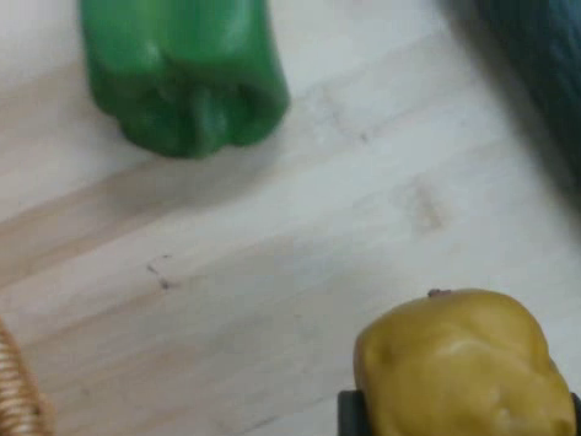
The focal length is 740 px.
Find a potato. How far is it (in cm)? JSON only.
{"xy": [469, 413], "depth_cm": 15.3}
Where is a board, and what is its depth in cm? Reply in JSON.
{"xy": [308, 269], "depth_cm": 27.7}
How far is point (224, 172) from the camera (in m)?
0.283
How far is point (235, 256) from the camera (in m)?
0.279
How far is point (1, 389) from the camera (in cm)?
19.9
